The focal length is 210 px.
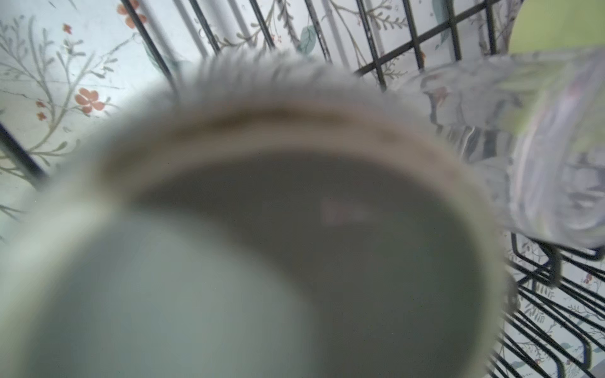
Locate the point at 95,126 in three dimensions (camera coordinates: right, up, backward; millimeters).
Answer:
(-118, 32, -122)

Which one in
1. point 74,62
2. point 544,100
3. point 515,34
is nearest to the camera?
point 544,100

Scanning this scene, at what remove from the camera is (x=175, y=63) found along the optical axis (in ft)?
0.399

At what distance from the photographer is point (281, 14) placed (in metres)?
0.126

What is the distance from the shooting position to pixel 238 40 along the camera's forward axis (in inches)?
4.93

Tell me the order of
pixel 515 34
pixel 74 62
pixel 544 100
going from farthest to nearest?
pixel 515 34 → pixel 74 62 → pixel 544 100

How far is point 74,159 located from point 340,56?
171 millimetres

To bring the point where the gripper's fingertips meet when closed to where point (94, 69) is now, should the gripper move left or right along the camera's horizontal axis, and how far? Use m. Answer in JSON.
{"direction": "left", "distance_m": 0.113}

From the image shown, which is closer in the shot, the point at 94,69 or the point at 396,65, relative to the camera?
the point at 94,69

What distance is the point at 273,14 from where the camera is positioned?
0.125 metres

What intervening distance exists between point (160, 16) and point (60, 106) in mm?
72

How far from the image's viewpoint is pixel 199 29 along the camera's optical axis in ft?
0.394

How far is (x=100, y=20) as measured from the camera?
0.362 feet

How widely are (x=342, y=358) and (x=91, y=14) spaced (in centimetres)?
18.2

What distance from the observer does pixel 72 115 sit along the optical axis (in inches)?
4.64

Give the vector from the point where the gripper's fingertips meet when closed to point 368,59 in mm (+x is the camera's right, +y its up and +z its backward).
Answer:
(46, 130, -47)

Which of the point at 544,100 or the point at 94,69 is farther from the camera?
the point at 94,69

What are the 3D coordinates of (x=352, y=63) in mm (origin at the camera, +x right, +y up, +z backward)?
(35, 76, -141)

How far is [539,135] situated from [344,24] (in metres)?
0.117

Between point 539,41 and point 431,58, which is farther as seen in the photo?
point 431,58

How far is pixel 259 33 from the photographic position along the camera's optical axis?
0.126m

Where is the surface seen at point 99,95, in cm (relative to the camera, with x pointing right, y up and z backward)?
(-11.3, 4.7, -11.8)

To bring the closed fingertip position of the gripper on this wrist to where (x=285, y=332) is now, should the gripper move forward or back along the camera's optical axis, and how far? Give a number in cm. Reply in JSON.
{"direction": "back", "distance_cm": 4.3}

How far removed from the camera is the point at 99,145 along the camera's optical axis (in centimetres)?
12.2

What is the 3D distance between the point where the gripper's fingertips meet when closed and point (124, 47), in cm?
15.6

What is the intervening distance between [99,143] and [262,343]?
137 mm
